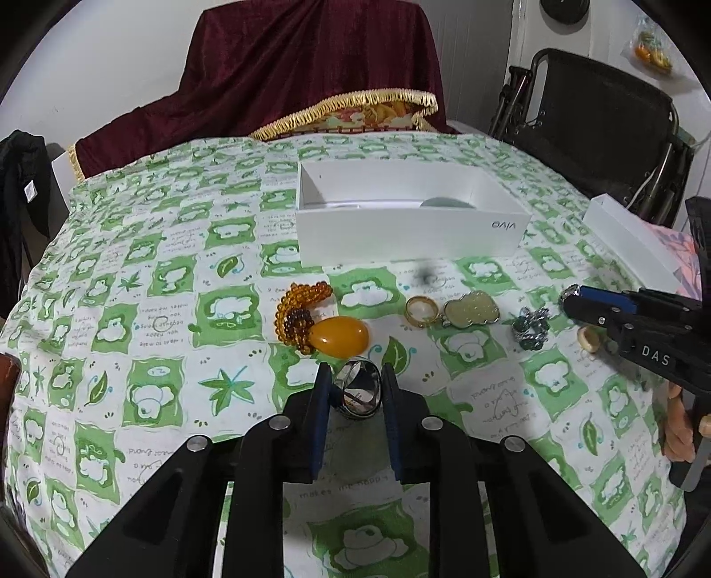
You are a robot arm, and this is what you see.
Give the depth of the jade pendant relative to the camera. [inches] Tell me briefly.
It's roughly 6.7 inches from the lens.
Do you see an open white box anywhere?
Yes
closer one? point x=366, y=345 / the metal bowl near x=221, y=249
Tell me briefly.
I can't see the metal bowl here.
